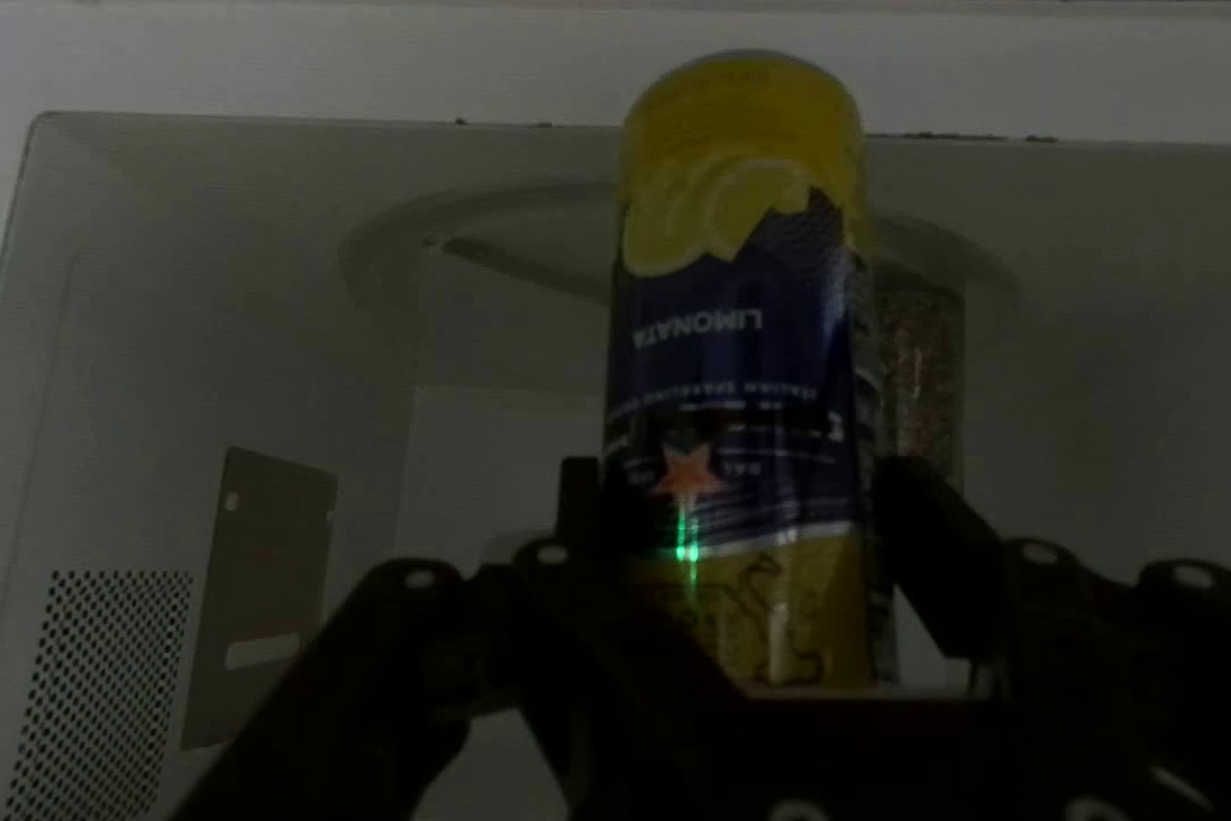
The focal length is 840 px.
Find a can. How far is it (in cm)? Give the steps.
Pixel: (743, 331)
Endpoints: (607, 378), (870, 368)
Apparent span = √((870 - 607)² + (378 - 368)²) = 263 px
Real span ≈ 4.9 cm
Distance = focal length × real span / apparent span = 840 × 4.9 / 263 = 15.7 cm
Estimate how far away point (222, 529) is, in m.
0.341
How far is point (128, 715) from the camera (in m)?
0.291
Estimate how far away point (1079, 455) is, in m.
0.353
